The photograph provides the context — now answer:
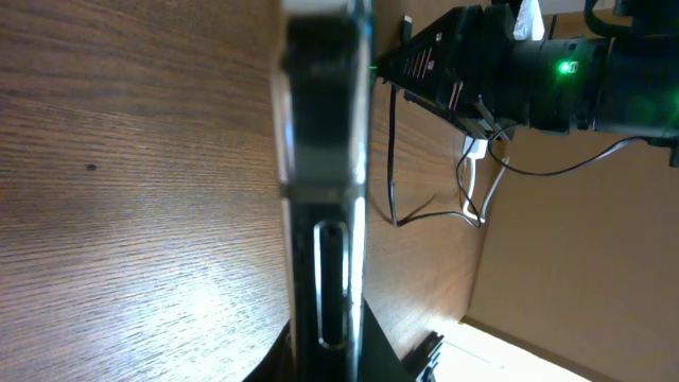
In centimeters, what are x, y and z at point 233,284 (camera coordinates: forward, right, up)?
(21.1, -6.5, -5.7)

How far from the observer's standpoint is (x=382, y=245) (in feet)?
1.246

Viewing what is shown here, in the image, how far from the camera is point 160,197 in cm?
16.2

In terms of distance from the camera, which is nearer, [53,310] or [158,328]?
[53,310]

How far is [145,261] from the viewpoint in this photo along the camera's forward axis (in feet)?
0.530

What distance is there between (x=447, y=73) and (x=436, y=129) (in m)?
0.221

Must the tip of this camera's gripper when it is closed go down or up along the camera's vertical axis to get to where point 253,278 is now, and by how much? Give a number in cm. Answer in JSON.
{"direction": "down", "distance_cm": 2.2}

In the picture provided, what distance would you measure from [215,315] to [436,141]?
13.87 inches

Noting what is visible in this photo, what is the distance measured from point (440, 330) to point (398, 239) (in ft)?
1.310

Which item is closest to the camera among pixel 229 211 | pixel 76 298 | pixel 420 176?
pixel 76 298

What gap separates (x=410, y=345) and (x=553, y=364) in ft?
1.689

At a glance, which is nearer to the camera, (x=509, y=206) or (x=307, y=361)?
(x=307, y=361)

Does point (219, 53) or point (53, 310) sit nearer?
point (53, 310)

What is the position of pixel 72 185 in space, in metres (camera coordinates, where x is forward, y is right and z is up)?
(0.132, -0.104, 0.003)

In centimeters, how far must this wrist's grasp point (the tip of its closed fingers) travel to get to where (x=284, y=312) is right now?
17.7

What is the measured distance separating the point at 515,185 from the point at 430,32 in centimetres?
74.6

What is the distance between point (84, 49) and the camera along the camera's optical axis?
0.415ft

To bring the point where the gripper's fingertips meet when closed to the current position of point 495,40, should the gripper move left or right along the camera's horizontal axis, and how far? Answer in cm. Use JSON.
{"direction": "right", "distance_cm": 10.1}

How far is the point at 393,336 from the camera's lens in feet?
1.552

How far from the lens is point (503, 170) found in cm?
89.3

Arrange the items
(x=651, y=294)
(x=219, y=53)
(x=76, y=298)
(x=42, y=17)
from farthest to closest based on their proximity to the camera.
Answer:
1. (x=651, y=294)
2. (x=219, y=53)
3. (x=76, y=298)
4. (x=42, y=17)

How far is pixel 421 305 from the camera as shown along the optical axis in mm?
554

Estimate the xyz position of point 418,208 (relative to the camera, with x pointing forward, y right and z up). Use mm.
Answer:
(449, 102, -21)

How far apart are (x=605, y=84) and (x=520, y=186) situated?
743 mm

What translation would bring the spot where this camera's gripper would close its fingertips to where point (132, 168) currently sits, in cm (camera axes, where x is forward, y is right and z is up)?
(5.3, -8.9, 4.4)

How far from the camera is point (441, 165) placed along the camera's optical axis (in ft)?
1.618

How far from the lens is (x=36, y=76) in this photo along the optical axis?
0.385 ft
